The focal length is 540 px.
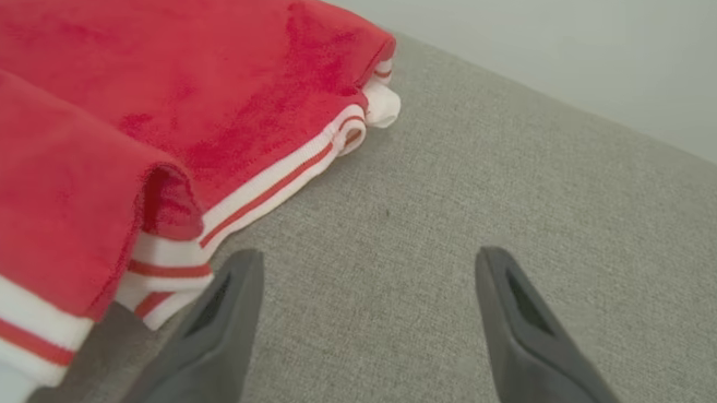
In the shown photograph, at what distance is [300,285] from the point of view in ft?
0.616

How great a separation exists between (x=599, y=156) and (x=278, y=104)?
197 millimetres

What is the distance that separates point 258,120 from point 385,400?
0.112 metres

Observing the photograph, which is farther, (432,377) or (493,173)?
(493,173)

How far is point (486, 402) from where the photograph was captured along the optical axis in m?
0.174

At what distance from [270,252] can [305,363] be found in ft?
0.142

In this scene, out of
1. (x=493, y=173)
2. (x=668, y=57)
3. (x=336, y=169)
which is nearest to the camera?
(x=336, y=169)

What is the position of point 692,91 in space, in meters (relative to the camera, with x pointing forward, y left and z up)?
(0.459, -0.297, 0.098)

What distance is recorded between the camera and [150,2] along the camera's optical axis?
0.736 feet

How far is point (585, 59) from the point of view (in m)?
0.473

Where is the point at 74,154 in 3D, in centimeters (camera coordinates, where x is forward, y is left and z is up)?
(12.1, 6.3, 1.0)

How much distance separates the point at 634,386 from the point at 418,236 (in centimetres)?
9.9

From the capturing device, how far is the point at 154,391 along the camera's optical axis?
0.242 ft

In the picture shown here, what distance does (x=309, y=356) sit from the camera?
17.1 centimetres

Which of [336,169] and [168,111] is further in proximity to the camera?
[336,169]

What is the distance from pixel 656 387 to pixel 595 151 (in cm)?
15.4

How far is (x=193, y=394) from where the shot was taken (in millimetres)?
76

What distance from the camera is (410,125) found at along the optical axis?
0.887ft

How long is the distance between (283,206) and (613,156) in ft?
0.693

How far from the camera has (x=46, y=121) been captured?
12.9 centimetres

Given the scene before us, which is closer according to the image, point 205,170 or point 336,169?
point 205,170

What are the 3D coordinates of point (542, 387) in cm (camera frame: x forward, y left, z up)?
(7.5, -2.6, -2.7)

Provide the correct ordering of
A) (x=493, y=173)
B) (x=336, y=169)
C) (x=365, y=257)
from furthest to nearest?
1. (x=493, y=173)
2. (x=336, y=169)
3. (x=365, y=257)
